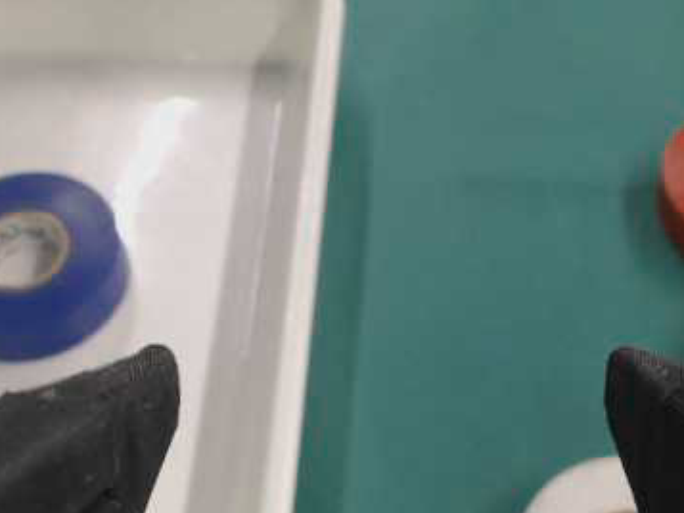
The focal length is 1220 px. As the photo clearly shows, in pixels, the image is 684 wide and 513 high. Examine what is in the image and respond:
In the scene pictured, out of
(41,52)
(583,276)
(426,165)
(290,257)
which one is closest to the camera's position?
(290,257)

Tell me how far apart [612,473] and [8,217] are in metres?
0.245

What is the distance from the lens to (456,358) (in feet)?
1.484

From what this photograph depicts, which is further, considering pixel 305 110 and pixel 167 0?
pixel 167 0

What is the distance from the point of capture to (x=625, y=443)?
156 millimetres

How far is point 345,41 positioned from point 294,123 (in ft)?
0.204

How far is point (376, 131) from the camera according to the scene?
20.50 inches

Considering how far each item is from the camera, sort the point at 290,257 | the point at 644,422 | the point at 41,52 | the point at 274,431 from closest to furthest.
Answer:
the point at 644,422
the point at 274,431
the point at 290,257
the point at 41,52

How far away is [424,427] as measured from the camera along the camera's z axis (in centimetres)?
43.5

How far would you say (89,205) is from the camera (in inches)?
18.53

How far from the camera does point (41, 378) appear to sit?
455mm

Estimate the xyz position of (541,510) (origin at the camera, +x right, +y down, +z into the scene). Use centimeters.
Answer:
(6.5, 8.3, 39.5)

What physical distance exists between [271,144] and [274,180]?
0.068 feet

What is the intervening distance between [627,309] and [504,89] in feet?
0.400

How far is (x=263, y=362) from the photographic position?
1.461 ft

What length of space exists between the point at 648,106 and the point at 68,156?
0.812ft

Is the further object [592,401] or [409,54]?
[409,54]

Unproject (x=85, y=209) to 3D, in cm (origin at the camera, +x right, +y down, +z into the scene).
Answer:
(-9.8, -1.8, 47.0)

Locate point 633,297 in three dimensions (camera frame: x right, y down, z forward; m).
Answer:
(0.112, 0.016, 0.465)

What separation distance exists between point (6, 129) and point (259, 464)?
0.683 ft

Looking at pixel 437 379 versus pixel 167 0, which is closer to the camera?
pixel 437 379

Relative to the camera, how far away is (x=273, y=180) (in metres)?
0.506

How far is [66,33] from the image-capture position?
548 millimetres
